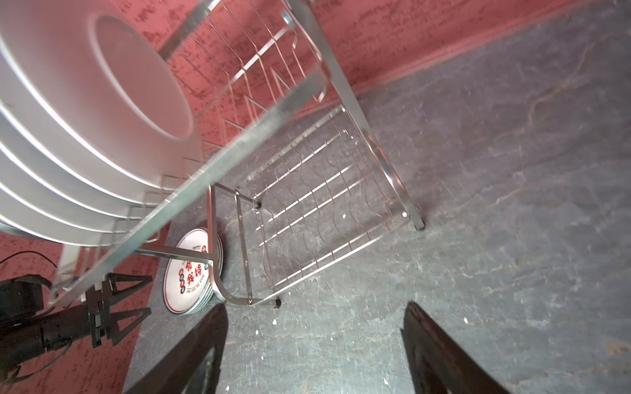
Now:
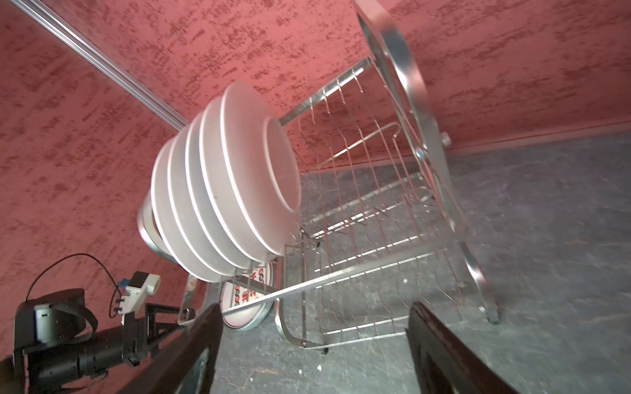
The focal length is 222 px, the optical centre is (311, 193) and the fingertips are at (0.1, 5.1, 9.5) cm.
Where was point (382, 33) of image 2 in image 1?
out of view
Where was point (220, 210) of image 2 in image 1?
[23, 123]
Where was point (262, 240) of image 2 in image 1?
[118, 167]
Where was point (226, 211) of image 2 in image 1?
[38, 124]
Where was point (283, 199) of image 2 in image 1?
[148, 119]
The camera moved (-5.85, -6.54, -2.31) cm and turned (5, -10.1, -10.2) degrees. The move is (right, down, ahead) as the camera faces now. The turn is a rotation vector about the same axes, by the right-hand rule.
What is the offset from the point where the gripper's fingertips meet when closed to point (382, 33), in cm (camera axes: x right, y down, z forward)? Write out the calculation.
In image 1: out of view, so can't triangulate
Depth by eye ≈ 14.6 cm
Right of the camera ≈ 4.7 cm
Down from the camera ≈ -9.8 cm
Offset = (right, down, depth) − fingertips = (4.7, -9.8, 14.6) − (0.1, 5.1, 9.5) = (4.6, -14.9, 5.1) cm
Would closing now pinch that exact spot? no
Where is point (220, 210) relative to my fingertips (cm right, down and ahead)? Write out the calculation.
In image 1: (23, 123)
Lens distortion: small
Without the rotation = (23, 123) rotated by (-5, 10.1, 10.2) degrees = (126, 117)
Shift in x = 126 − 220 = -94 px
Pixels from centre = 126 − 311 = -185 px
Depth = (focal length × move right − pixels from centre × move ahead) ÷ shift = (222 × (-5.85) − (-185) × (-2.31)) ÷ (-94) = (-1298.7 − 427.35) ÷ (-94) = -1726.05 ÷ (-94) = 18.4 cm
Right of the camera = (x − centre x) × depth ÷ focal length = (220 − 311) × 18.4 ÷ 222 = -7.5 cm
Down from the camera = (y − centre y) × depth ÷ focal length = (210 − 193) × 18.4 ÷ 222 = 1.4 cm
Offset = (right, down, depth) − fingertips = (-7.5, 1.4, 18.4) − (0.1, 5.1, 9.5) = (-7.6, -3.7, 8.9) cm
Would closing now pinch that exact spot? no
